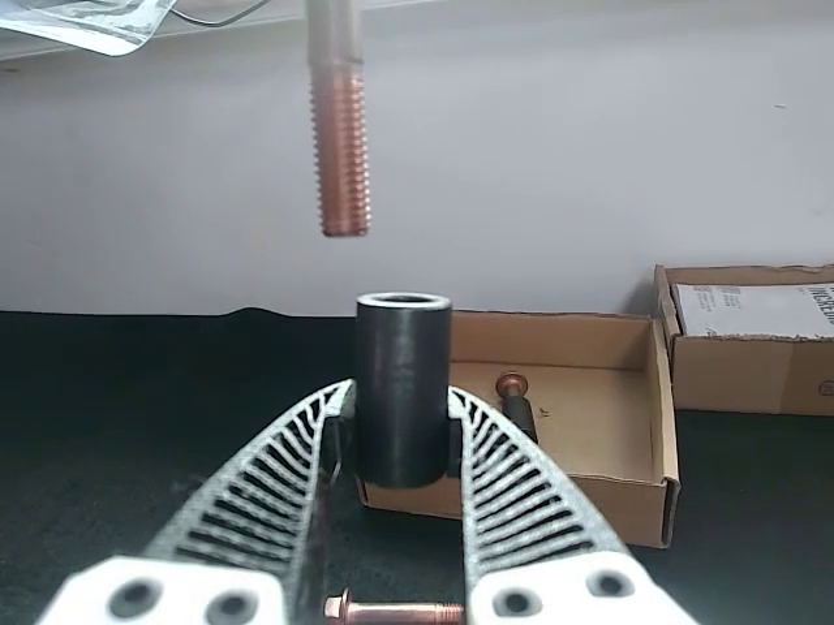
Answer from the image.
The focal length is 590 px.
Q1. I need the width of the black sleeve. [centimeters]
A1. approximately 1.9 cm

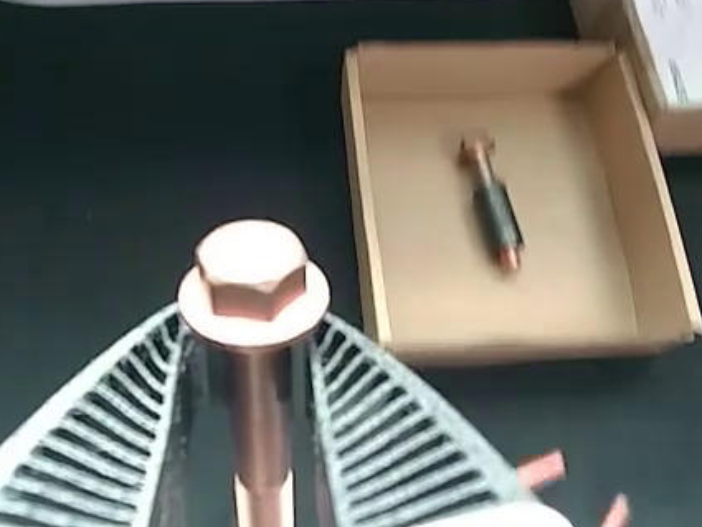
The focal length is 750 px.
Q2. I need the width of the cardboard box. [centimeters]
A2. approximately 15.5 cm

